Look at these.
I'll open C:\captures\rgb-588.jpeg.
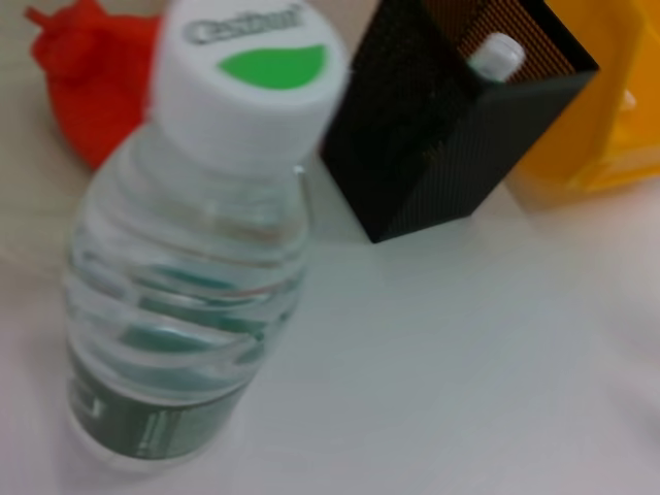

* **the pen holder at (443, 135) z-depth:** 10.4 in
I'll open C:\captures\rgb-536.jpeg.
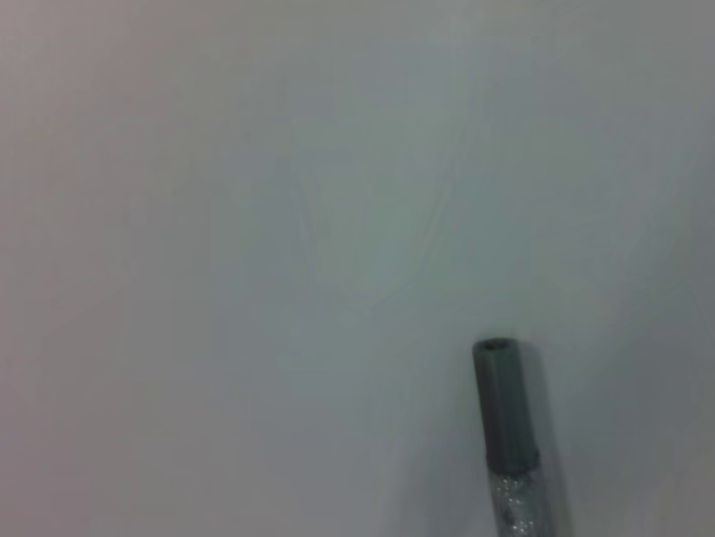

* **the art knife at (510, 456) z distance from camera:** 8.0 in
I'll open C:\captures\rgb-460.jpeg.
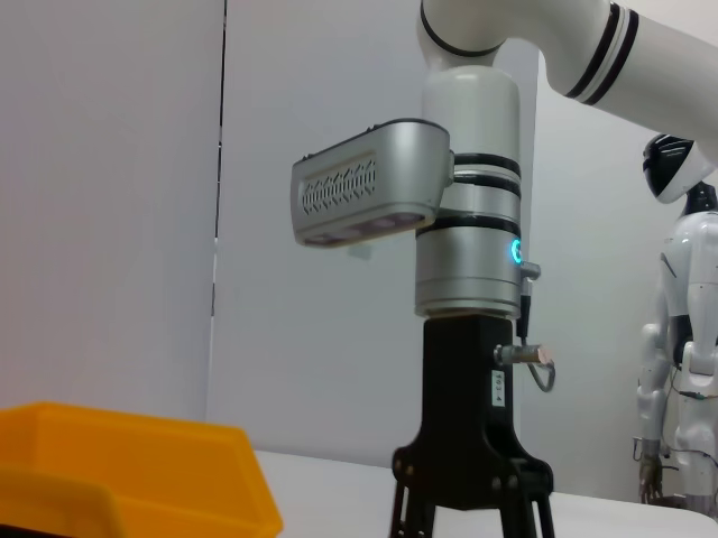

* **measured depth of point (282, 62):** 34.8 in
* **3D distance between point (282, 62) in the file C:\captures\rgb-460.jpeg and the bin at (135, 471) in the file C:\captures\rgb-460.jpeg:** 22.4 in
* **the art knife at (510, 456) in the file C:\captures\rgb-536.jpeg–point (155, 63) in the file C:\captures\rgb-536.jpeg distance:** 5.6 in
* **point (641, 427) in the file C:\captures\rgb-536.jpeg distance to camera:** 8.2 in
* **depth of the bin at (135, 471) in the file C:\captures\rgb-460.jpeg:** 19.6 in
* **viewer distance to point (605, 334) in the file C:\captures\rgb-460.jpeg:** 100.1 in
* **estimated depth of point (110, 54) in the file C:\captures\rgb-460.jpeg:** 27.2 in
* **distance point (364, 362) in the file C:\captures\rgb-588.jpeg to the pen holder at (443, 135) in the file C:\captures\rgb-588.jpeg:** 4.2 in
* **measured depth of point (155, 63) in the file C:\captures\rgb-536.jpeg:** 8.3 in
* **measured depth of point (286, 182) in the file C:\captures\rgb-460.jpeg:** 34.6 in
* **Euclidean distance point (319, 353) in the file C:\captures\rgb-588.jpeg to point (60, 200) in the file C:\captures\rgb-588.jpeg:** 5.3 in
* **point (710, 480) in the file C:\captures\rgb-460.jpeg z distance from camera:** 66.4 in
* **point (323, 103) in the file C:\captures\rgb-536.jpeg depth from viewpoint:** 8.1 in
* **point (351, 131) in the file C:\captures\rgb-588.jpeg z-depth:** 12.6 in
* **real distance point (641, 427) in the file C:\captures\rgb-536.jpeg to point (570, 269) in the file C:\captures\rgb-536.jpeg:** 1.9 in
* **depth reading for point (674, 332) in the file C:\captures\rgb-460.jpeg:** 76.9 in
